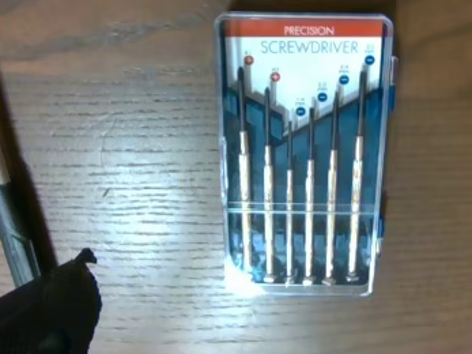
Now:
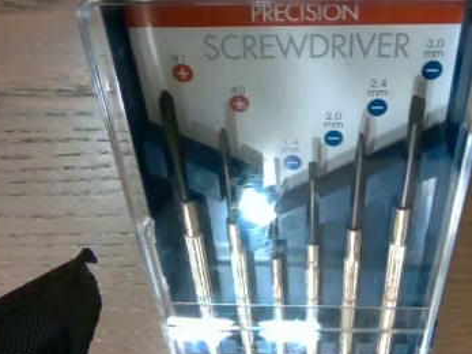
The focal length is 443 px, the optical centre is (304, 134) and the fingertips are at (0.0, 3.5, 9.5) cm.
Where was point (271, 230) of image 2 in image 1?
[288, 151]
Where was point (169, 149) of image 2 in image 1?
[239, 98]
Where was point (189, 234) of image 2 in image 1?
[242, 153]
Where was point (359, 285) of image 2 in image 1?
[337, 189]
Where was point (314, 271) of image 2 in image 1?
[312, 178]
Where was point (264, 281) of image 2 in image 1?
[282, 185]
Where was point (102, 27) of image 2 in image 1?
[218, 34]
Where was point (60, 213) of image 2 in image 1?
[162, 149]
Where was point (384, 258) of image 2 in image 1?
[350, 170]
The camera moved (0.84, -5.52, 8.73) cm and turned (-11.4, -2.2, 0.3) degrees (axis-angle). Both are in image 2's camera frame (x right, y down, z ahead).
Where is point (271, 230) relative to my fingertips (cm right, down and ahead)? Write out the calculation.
Same point in image 1: (288, 151)
Lens distortion: small
Corrected for the turn = (288, 151) rotated by (11.4, 2.2, -0.3) degrees = (305, 62)
Parallax in y = 62 - 230 = -168 px
Pixels from centre = 62 - 134 = -72 px
Depth = (focal length · move down - pixels from centre · move ahead) / parallax = (443 · (-5.52) - (-72) · 8.73) / (-168) = (-2445.36 - (-628.56)) / (-168) = -1816.8 / (-168) = 10.8 cm
Right of the camera = (x - centre x) · depth / focal length = (271 - 304) · 10.8 / 443 = -0.8 cm
Down from the camera = (y - centre y) · depth / focal length = (230 - 134) · 10.8 / 443 = 2.3 cm
Offset = (right, down, depth) - fingertips = (-0.8, 2.3, 10.8) - (0.0, 3.5, 9.5) = (-0.8, -1.2, 1.3) cm
If I closed now, would that point be between the fingertips? no
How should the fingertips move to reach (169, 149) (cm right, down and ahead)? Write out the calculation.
Same point in image 1: (239, 98)
Lens distortion: small
Corrected for the turn = (239, 98) rotated by (11.4, 2.2, -0.3) degrees = (254, 7)
Parallax in y = 7 - 149 = -142 px
Pixels from centre = 7 - 134 = -127 px
Depth = (focal length · move down - pixels from centre · move ahead) / parallax = (443 · (-5.52) - (-127) · 8.73) / (-142) = (-2445.36 - (-1108.71)) / (-142) = -1336.65 / (-142) = 9.4 cm
Right of the camera = (x - centre x) · depth / focal length = (169 - 304) · 9.4 / 443 = -2.9 cm
Down from the camera = (y - centre y) · depth / focal length = (149 - 134) · 9.4 / 443 = 0.3 cm
Offset = (right, down, depth) - fingertips = (-2.9, 0.3, 9.4) - (0.0, 3.5, 9.5) = (-2.9, -3.2, -0.1) cm
If I closed now, would that point be between the fingertips? no
